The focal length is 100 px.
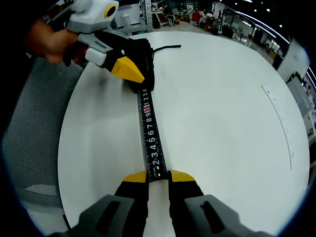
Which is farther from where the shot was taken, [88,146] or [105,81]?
[105,81]

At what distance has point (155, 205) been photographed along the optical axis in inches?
4.07

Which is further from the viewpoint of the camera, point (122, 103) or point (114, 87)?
point (114, 87)

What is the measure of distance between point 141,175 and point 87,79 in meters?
0.286

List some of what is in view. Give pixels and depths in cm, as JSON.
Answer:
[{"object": "blade", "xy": [148, 130], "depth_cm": 13.2}, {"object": "tape measure case", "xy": [142, 54], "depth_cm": 13.1}]

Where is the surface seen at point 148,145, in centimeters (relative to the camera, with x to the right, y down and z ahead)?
(-1.3, 2.8, 12.3)

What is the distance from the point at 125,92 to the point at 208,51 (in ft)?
1.041

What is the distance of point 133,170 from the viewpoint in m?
0.126

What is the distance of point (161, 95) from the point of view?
0.587ft

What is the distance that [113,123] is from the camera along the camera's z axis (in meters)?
0.159

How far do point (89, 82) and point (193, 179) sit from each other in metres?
0.298

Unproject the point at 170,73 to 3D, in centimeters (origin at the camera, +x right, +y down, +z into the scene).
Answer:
(2.4, -10.4, 20.7)

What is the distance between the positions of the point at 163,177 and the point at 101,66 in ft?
0.567

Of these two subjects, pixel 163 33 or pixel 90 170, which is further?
pixel 163 33

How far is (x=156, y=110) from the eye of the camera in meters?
0.165

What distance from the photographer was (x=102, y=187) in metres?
0.113

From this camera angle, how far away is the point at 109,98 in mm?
183

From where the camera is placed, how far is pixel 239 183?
4.11 inches
